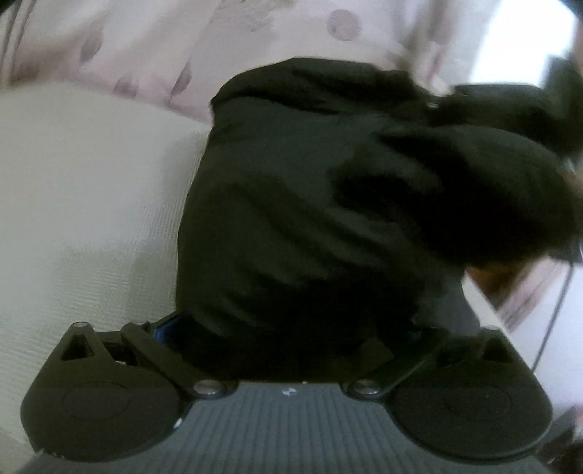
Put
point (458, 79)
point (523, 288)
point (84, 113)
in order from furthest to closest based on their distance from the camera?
1. point (523, 288)
2. point (458, 79)
3. point (84, 113)

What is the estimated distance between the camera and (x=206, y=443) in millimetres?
43

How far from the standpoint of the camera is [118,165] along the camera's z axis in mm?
263

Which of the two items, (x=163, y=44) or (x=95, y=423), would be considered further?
(x=163, y=44)

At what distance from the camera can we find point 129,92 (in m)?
0.46

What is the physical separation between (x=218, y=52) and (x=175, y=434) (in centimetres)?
58.7

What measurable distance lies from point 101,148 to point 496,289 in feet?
5.41

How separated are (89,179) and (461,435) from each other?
1.079 ft

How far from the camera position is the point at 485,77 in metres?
0.54

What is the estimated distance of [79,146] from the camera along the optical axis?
25.2 cm

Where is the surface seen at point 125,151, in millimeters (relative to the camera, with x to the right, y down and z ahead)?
(-220, -121, 292)

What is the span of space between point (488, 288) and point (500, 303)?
123 mm

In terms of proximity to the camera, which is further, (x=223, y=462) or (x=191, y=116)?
(x=191, y=116)

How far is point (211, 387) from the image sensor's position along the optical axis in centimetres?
6.1

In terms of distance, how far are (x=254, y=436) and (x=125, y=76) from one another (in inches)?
26.43

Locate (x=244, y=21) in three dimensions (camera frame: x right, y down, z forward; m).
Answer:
(-0.093, -0.431, 0.385)

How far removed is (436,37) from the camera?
414 millimetres

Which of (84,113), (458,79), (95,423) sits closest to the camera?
(95,423)

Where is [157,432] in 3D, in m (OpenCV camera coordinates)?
(-0.029, 0.041, 0.042)

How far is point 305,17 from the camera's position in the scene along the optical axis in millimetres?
410

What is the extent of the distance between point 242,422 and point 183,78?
599mm

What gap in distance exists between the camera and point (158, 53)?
0.42m

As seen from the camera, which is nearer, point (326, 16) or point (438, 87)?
point (326, 16)
